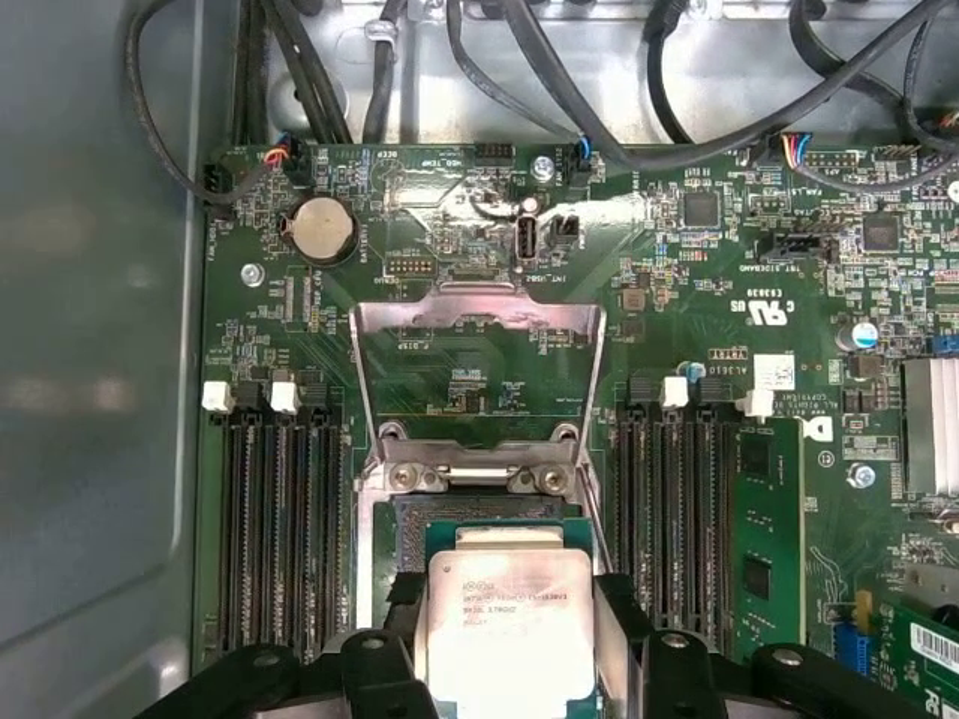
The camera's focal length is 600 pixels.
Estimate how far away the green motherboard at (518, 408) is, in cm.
18.7
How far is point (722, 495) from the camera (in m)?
0.181
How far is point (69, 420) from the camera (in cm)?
13.6
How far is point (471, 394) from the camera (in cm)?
19.0
